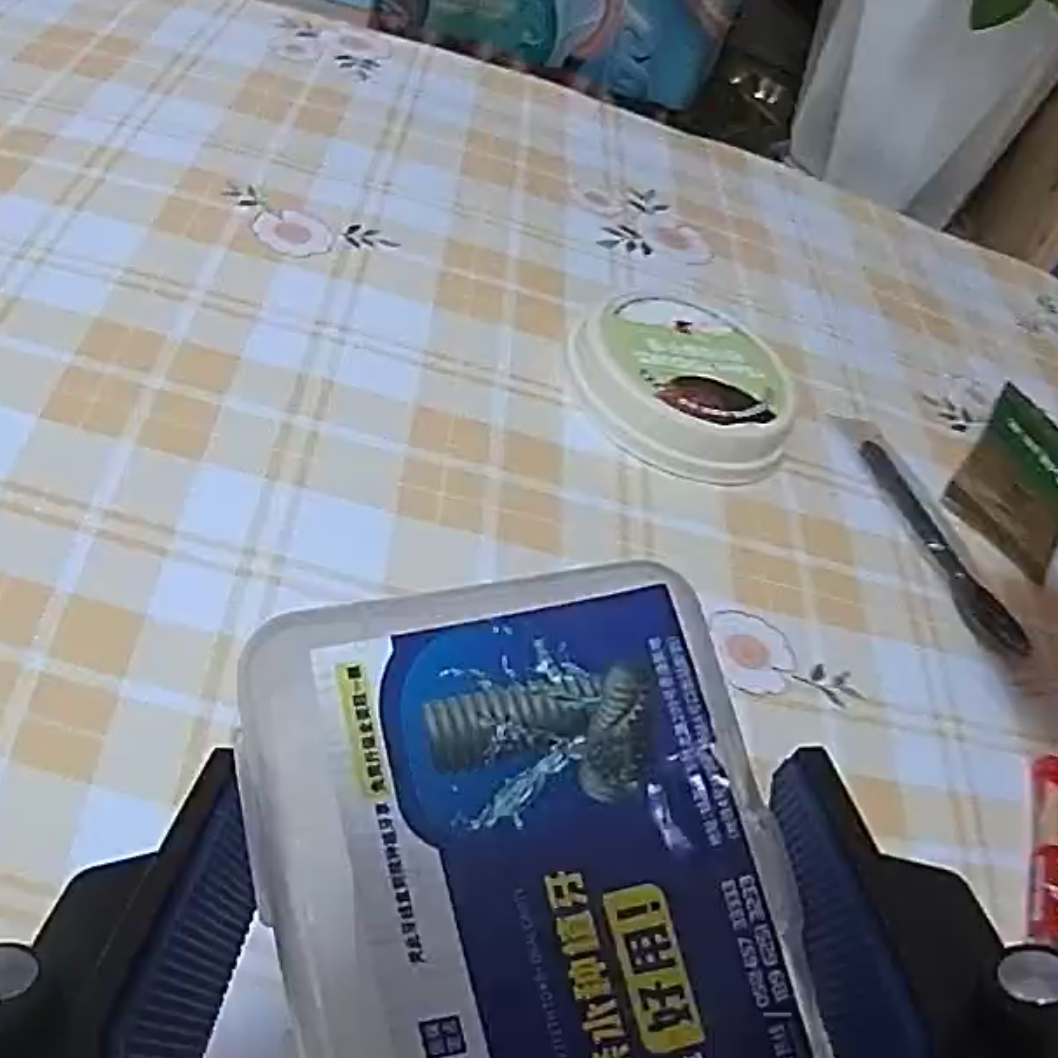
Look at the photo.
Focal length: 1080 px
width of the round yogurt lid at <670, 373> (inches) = 3.2
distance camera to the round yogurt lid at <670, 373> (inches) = 14.3
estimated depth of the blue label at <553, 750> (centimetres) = 11.0
